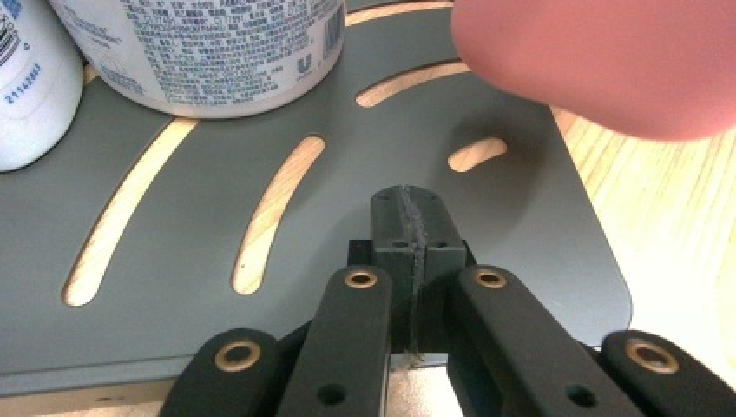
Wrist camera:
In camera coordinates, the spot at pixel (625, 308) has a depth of 111 millimeters.
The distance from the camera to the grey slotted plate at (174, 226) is 106 millimeters.
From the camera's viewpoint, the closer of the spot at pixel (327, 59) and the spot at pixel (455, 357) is the spot at pixel (455, 357).
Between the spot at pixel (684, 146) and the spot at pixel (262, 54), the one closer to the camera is the spot at pixel (262, 54).
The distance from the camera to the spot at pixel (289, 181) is 118 millimeters.
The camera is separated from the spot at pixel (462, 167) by 129 millimeters.
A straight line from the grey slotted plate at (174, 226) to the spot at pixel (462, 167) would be 92 millimeters long.
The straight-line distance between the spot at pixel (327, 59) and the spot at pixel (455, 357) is 103 millimeters.
